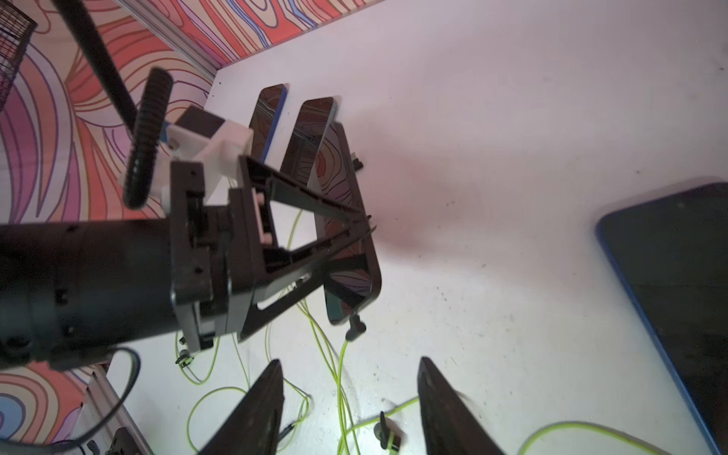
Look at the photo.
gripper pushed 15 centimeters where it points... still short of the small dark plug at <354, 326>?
No.
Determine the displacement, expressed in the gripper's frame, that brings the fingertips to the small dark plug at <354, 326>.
Right 0.1 centimeters, down 4.3 centimeters, forward 6.2 centimeters.
